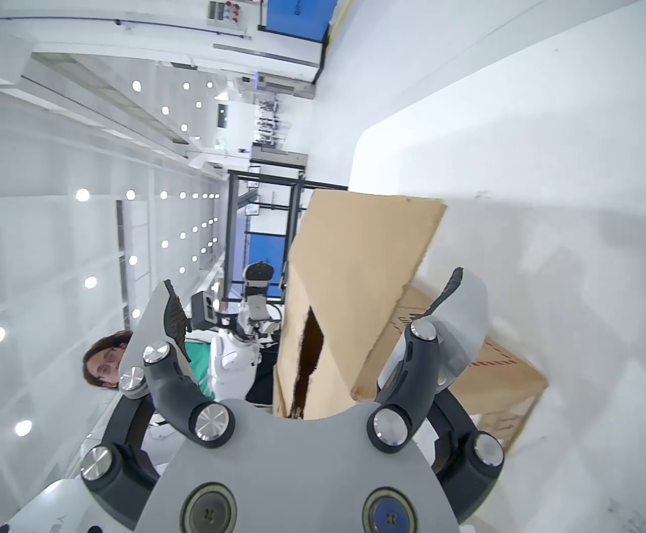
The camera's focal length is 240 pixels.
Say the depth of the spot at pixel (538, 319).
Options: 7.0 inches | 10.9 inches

7.0 inches

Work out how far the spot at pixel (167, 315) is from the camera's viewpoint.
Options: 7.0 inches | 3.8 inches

3.8 inches

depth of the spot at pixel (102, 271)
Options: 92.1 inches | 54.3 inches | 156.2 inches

156.2 inches

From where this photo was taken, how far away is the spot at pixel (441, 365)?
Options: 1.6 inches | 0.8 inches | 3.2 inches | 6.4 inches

3.2 inches

